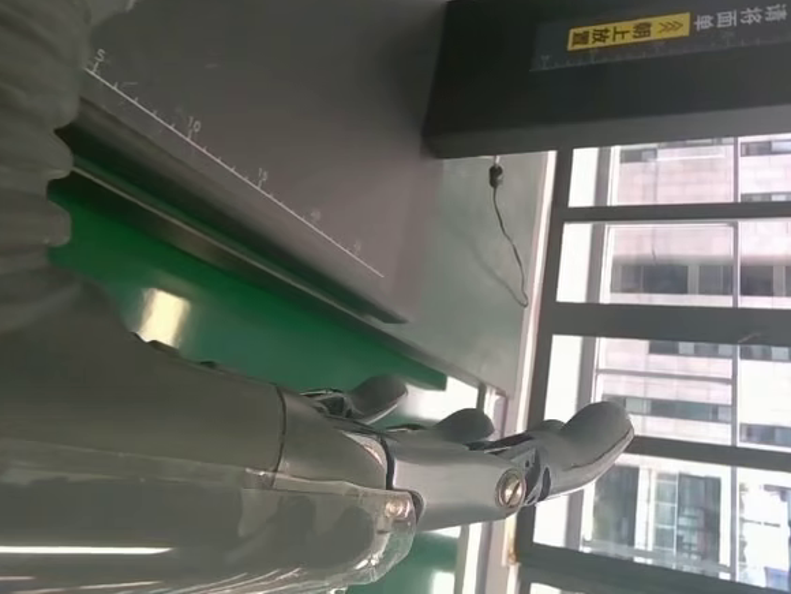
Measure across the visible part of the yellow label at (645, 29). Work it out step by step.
Real span: about 9.1 cm
Opposite edges: (568, 40), (691, 23)
Apparent span = sqrt((691 - 568)^2 + (40 - 23)^2) = 124 px
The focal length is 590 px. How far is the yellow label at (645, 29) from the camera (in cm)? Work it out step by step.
Distance = focal length * real span / apparent span = 590 * 9.1 / 124 = 43.3 cm
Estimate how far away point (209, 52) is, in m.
0.29
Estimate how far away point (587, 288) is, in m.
3.63
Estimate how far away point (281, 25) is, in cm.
33.2
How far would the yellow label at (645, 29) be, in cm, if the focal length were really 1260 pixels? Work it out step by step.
Distance = focal length * real span / apparent span = 1260 * 9.1 / 124 = 92.5 cm
